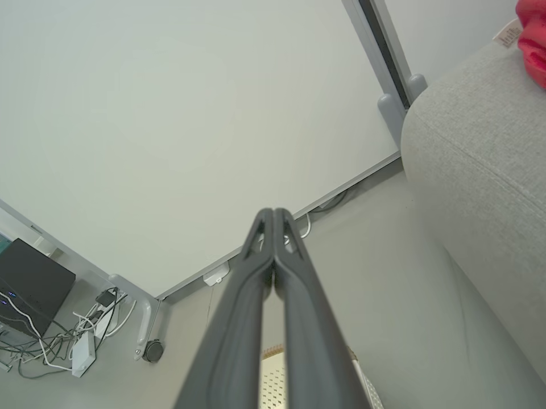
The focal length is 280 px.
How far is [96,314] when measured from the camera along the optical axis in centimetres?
128.0

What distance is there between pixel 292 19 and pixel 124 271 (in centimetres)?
87.1

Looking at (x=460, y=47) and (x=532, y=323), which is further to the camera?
(x=460, y=47)

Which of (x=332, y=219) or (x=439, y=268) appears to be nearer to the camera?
(x=439, y=268)

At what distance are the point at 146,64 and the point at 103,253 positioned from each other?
0.585m

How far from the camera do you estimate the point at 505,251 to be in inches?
9.17

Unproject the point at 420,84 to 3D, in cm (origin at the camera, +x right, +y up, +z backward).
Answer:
(35.7, 29.0, -65.9)

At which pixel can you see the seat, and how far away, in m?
[529,188], 0.208 m

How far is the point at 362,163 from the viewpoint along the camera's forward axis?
769mm

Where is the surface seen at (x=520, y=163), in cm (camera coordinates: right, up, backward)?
(20.5, 3.4, -22.1)

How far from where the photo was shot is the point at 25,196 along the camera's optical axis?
732 millimetres

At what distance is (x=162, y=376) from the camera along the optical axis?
81.7 centimetres

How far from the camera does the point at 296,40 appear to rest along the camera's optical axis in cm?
58.8

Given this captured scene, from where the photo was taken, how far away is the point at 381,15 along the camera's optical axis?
1.888ft

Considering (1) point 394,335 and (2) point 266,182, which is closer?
(1) point 394,335

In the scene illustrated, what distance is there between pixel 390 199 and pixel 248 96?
0.464 m

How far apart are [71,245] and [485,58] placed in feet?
3.446

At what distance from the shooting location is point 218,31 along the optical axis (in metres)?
0.566
